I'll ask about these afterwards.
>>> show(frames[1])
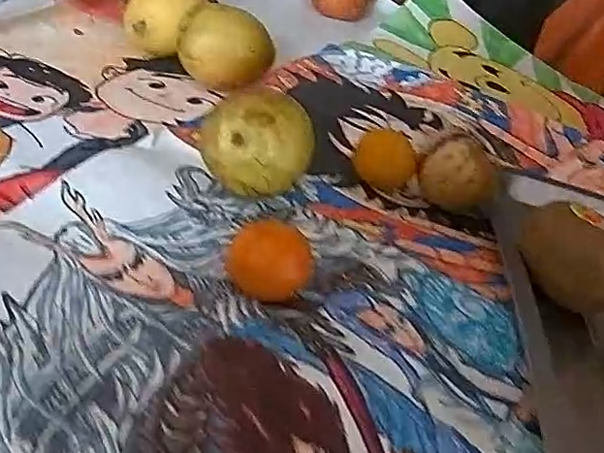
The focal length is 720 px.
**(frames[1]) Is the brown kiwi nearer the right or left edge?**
Right.

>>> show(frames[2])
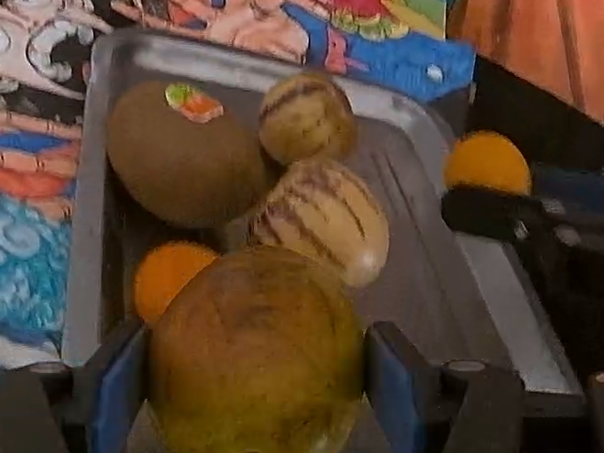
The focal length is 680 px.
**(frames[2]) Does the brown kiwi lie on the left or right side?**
Left.

